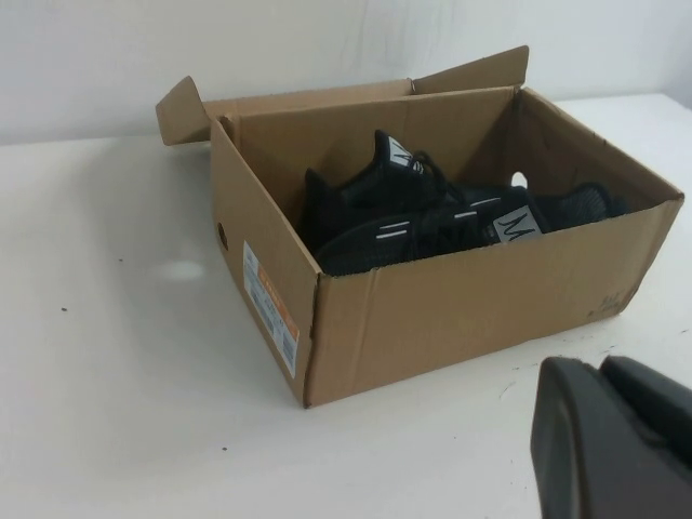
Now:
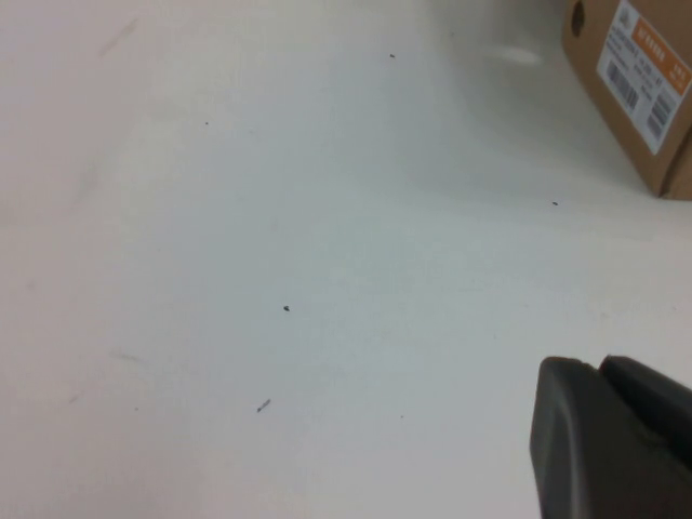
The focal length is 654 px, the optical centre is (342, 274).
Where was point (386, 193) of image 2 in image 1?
[80, 492]
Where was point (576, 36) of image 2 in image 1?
[226, 248]
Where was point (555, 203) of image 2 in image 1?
[225, 449]
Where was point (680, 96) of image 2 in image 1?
[295, 342]
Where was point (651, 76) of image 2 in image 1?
[276, 315]
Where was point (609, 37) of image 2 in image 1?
[245, 267]
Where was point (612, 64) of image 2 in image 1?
[252, 290]
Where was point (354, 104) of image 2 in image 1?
[37, 388]
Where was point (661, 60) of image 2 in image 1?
[278, 306]
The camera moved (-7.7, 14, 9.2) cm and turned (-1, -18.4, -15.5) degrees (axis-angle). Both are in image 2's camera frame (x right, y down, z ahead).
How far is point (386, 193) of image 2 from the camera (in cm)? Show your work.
Same point in image 1: (80, 492)
Lens distortion: small
Without the rotation = (80, 492) rotated by (1, 18.4, 15.5) degrees = (259, 418)
Parallax in y = 418 - 193 = 225 px
Pixels from centre = 418 - 274 = 144 px
Depth = (focal length · move down - pixels from centre · move ahead) / parallax = (654 · 14 - 144 · 9.2) / 225 = (9156 - 1324.8) / 225 = 7831.2 / 225 = 34.8 cm
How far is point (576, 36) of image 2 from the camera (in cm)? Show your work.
Same point in image 1: (226, 248)
Lens distortion: small
Without the rotation = (226, 248) rotated by (1, 18.4, 15.5) degrees = (448, 235)
Parallax in y = 235 - 36 = 199 px
Pixels from centre = 235 - 274 = -39 px
Depth = (focal length · move down - pixels from centre · move ahead) / parallax = (654 · 14 - (-39) · 9.2) / 199 = (9156 - (-358.8)) / 199 = 9514.8 / 199 = 47.8 cm
